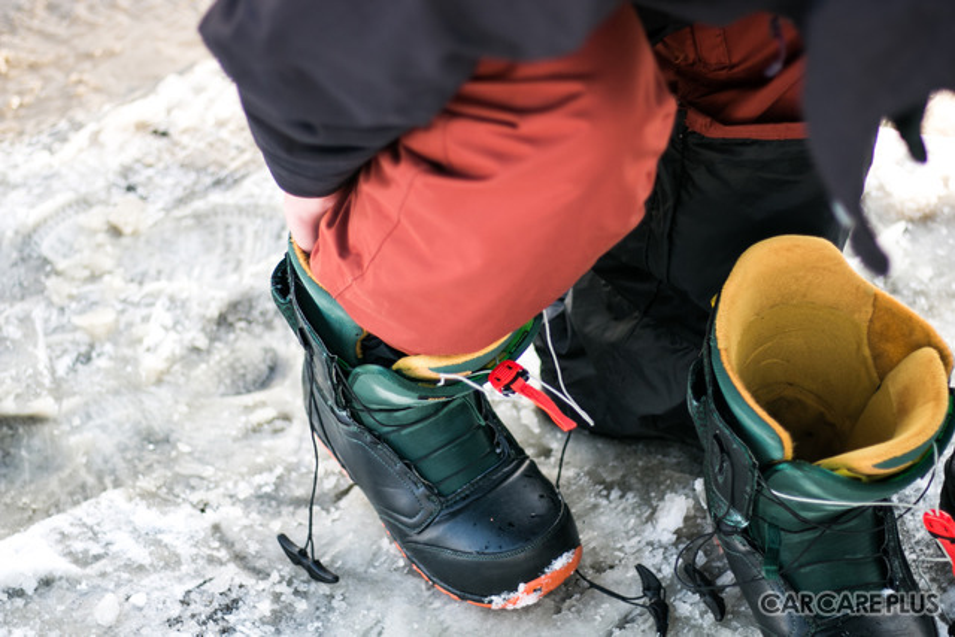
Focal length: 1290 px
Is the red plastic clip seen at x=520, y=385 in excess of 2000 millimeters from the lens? no
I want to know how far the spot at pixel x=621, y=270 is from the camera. Depth: 1171 millimeters.
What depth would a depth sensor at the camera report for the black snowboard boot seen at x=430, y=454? The black snowboard boot seen at x=430, y=454 sits about 1072 millimeters away.
